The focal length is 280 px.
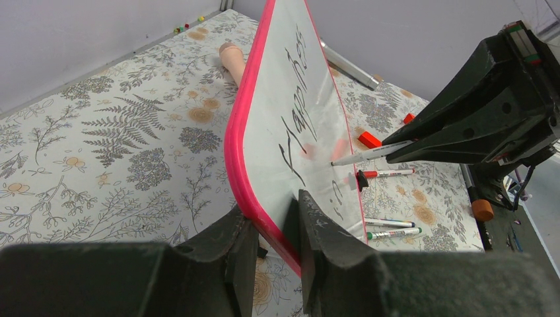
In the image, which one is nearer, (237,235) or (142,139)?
(237,235)

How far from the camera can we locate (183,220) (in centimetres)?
33.3

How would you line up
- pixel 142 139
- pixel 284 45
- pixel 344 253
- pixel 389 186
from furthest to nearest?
pixel 389 186 > pixel 142 139 > pixel 284 45 > pixel 344 253

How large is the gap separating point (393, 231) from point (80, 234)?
1.289 ft

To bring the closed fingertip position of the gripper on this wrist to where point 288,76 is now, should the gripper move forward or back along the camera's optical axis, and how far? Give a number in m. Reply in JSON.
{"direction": "forward", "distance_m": 0.056}

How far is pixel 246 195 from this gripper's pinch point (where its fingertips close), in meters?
0.048

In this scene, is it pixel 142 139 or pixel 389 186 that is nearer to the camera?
pixel 142 139

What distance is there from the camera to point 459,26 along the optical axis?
73.6 cm

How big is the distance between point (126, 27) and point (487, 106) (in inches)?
22.91

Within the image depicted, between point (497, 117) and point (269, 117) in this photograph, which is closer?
point (269, 117)

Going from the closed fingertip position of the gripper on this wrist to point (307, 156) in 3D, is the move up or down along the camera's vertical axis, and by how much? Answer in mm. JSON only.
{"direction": "up", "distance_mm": 22}

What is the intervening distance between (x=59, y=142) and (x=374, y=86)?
2.270 ft

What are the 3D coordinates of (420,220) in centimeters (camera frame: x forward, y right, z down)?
(46.6, 23.1, 9.7)

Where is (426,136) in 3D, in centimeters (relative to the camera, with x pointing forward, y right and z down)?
(25.0, 12.8, -2.2)

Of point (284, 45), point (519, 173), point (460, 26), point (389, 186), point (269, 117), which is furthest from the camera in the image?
point (460, 26)

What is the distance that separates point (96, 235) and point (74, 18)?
0.337m

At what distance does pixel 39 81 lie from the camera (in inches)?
15.94

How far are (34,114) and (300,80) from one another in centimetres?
35.9

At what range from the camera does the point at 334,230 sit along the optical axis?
91 mm

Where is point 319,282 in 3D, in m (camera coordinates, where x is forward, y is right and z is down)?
(0.060, 0.008, 0.026)

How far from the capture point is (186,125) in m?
0.442

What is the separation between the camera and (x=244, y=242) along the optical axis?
0.289ft

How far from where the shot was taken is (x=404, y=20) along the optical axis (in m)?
0.761

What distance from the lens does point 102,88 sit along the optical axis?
17.36 inches

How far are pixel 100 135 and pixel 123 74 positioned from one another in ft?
0.509

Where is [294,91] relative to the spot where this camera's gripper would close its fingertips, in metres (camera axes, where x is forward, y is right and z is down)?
(0.061, 0.012, -0.071)

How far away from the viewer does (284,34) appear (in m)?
0.228
